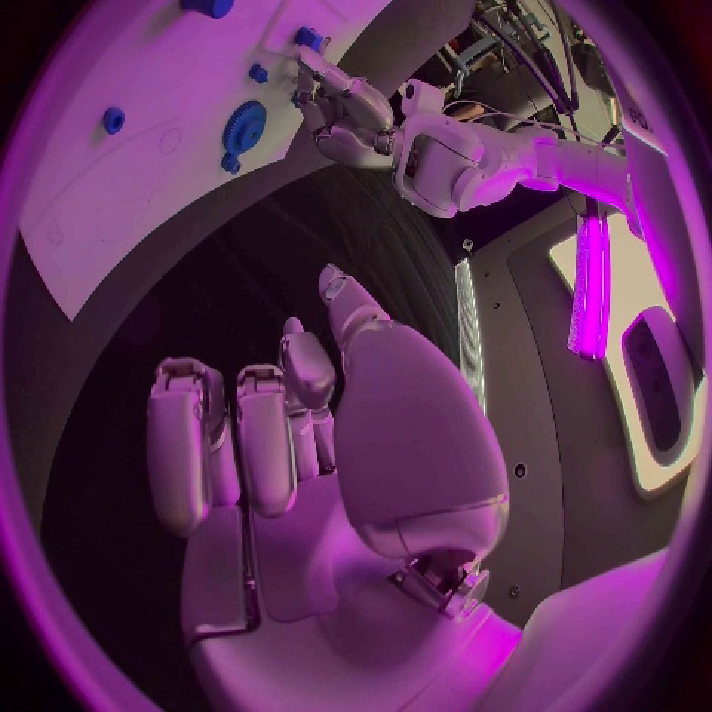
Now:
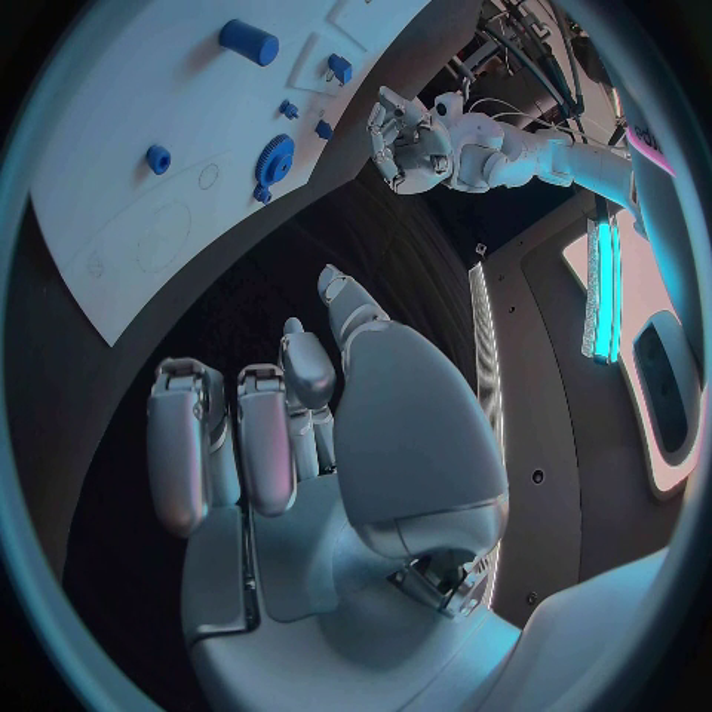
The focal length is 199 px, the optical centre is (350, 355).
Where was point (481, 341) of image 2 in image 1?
[465, 337]
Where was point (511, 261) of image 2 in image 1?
[497, 259]
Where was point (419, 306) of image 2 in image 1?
[403, 297]
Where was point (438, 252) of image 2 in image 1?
[425, 245]
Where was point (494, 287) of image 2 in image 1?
[480, 283]
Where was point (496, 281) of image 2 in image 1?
[482, 277]
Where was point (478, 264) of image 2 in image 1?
[464, 260]
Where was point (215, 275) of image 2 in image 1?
[184, 251]
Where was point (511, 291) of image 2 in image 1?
[496, 288]
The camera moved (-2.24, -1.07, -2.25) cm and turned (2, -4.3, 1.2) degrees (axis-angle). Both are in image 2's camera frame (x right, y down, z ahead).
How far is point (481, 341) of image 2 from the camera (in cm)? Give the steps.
In image 1: (465, 337)
Lens distortion: too large to triangulate
Estimated depth: about 189.3 cm
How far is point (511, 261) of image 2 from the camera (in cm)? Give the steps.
In image 1: (497, 259)
Lens distortion: too large to triangulate
Estimated depth: about 209.2 cm
